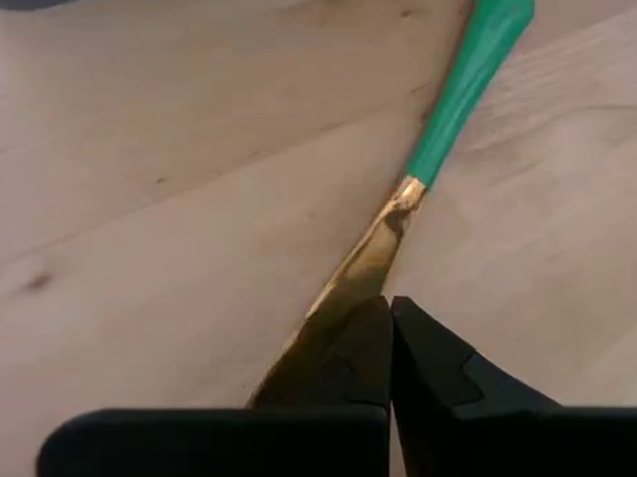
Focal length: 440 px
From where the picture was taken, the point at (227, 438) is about 35 millimeters away.
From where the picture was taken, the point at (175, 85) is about 127 millimeters away.
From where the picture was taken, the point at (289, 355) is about 105 millimeters away.
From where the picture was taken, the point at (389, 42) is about 147 millimeters away.
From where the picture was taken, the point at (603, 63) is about 163 millimeters away.
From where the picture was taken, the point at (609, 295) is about 127 millimeters away.
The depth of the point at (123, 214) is 111 millimeters.
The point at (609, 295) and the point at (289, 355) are 97 millimeters apart.
